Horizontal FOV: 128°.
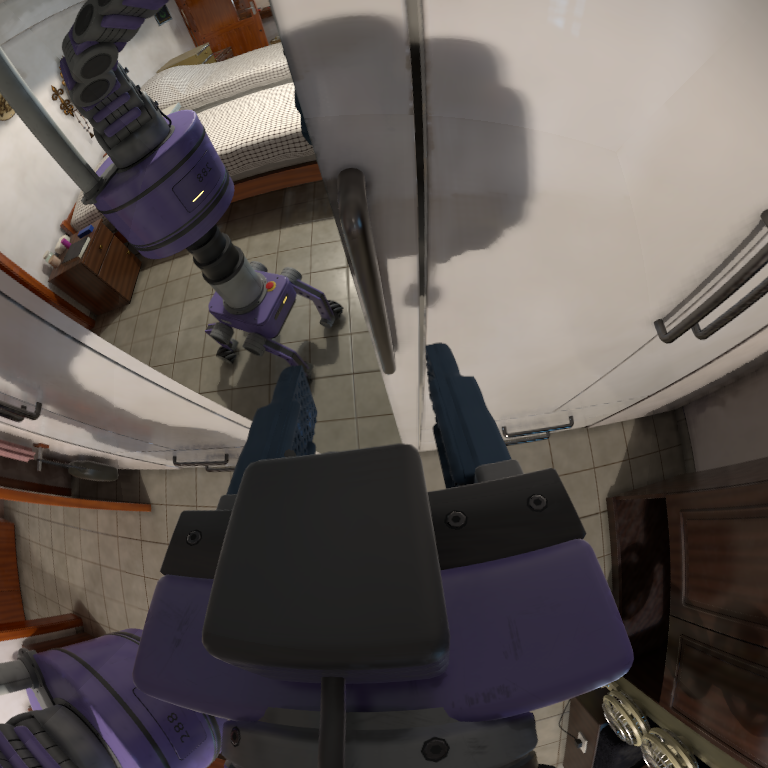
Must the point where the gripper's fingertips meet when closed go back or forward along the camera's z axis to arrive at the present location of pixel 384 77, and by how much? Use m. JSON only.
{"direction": "back", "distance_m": 0.049}

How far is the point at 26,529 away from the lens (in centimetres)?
138.7

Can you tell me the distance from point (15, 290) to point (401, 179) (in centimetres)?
34.0

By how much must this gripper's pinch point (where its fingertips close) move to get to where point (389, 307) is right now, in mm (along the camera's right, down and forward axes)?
(12, -67, 147)

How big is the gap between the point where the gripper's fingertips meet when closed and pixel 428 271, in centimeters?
14.0

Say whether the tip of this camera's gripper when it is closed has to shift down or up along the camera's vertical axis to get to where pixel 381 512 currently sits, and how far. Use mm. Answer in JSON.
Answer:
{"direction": "down", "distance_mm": 19}

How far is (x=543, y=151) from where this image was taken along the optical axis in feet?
0.49

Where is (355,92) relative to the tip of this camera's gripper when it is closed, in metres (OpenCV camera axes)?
(-0.006, -0.130, -0.042)

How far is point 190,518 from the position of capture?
0.240 feet

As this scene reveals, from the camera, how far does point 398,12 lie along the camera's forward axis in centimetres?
7.8

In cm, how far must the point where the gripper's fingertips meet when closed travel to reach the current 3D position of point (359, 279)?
7.8

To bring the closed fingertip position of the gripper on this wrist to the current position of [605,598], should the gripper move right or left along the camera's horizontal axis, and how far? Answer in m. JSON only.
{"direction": "right", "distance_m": 0.046}

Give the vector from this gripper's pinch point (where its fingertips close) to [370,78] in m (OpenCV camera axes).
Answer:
(0.001, -0.133, -0.049)

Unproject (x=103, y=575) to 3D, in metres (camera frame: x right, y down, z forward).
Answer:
(-1.601, 1.093, 1.276)

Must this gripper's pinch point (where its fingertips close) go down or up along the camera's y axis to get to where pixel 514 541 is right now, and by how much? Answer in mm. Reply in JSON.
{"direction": "down", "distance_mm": 32}

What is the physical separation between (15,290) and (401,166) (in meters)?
0.34

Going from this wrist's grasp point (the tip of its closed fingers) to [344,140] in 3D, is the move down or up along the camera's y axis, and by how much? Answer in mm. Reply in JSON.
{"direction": "up", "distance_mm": 121}

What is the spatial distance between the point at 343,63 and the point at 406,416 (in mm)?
657

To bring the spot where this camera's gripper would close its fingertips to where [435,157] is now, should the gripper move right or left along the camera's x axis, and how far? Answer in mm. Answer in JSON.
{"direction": "right", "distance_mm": 35}

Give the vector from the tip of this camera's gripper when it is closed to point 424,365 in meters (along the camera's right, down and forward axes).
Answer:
(0.061, -0.023, 0.298)
